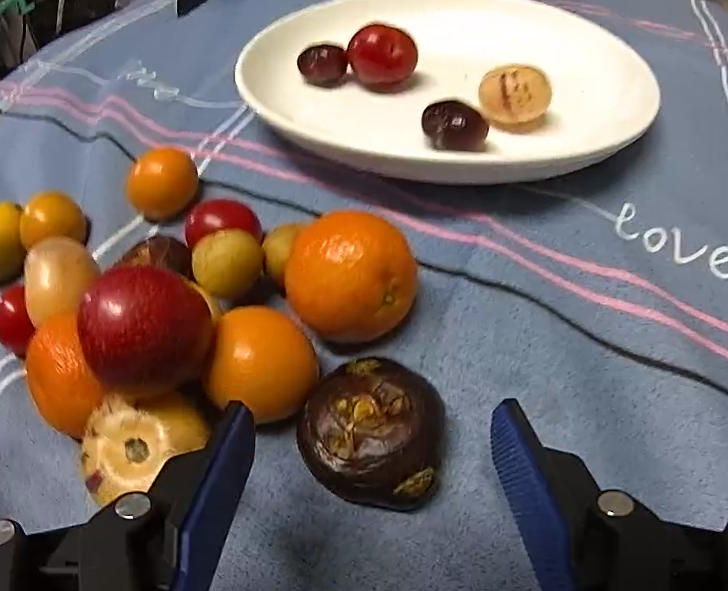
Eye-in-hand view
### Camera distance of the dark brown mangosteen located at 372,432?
approximately 13.0 centimetres

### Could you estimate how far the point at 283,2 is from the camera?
approximately 40.6 centimetres

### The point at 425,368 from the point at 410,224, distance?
approximately 7.3 centimetres

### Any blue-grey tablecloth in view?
yes

